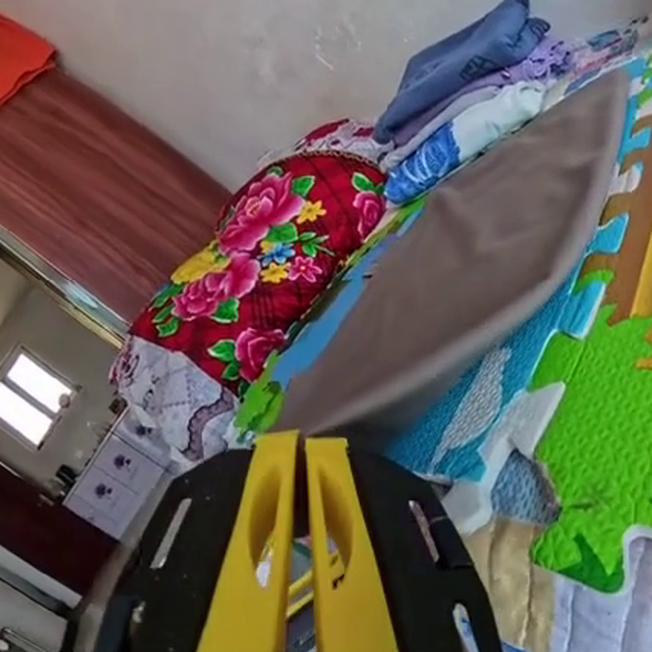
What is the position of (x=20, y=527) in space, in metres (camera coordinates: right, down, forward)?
(-3.066, 1.830, 3.273)

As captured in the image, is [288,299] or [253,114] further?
[253,114]

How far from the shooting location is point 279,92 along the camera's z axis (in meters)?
1.253

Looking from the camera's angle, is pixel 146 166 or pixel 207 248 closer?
pixel 207 248

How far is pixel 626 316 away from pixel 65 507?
464.2 cm

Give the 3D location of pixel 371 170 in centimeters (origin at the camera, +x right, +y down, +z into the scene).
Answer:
(11.0, -37.9, 103.9)

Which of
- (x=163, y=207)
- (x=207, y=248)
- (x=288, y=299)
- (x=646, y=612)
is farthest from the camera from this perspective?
(x=163, y=207)

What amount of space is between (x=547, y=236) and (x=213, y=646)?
35.9 centimetres

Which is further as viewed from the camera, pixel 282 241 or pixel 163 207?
pixel 163 207

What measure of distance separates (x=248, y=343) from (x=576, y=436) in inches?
27.38

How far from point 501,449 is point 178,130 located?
1.774m

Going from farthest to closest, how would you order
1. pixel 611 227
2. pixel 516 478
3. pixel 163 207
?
pixel 163 207 > pixel 611 227 > pixel 516 478

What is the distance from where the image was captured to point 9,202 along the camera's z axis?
1367 mm

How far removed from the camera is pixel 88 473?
11.929ft

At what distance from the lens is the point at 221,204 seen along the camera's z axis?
169.1 cm

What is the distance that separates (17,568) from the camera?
302.2cm

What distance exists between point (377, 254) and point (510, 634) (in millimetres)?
682

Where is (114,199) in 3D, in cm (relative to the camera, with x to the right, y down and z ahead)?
(-78.4, -51.6, 152.6)

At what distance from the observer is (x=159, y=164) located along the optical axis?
1.624 metres

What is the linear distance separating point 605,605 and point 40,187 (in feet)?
6.157

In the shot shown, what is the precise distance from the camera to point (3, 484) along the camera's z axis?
11.088 ft

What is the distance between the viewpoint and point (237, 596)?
0.204ft

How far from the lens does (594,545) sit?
13.4 centimetres
